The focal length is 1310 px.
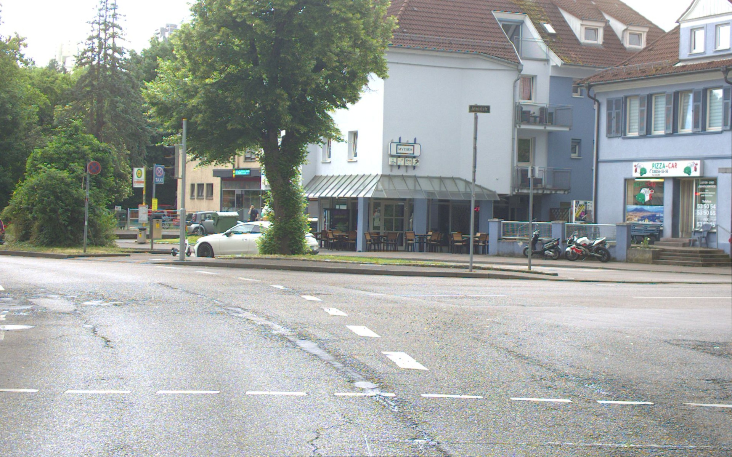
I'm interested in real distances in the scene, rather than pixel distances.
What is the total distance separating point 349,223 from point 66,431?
179ft

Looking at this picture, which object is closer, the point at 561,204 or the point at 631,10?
the point at 561,204

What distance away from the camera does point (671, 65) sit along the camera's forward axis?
169 feet

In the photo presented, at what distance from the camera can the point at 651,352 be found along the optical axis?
49.0 ft

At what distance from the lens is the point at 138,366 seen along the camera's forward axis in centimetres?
1214

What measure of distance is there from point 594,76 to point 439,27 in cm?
809

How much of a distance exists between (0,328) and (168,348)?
3074mm

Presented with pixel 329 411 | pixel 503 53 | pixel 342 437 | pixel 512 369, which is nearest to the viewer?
pixel 342 437

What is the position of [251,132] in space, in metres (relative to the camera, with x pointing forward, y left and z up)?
(38.52, 3.30, 2.68)

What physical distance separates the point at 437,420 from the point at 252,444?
1612 millimetres

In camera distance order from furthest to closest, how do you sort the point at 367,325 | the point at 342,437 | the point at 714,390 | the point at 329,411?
the point at 367,325 > the point at 714,390 > the point at 329,411 > the point at 342,437

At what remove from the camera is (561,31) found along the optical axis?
6165 cm

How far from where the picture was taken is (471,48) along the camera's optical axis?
57503 millimetres

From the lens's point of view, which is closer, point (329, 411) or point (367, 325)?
point (329, 411)

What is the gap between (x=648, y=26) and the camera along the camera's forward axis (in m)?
63.1

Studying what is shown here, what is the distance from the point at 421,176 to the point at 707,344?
134 feet

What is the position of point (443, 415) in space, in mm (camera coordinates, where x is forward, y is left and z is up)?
(9592, -591, -1402)

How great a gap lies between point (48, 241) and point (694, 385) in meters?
34.7

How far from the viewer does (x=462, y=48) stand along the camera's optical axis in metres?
57.2

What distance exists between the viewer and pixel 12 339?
14373 millimetres

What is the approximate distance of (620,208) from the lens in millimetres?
54036

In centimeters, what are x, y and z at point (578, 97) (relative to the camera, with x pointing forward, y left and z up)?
(6086, -1001, 585)

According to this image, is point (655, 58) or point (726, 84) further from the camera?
point (655, 58)
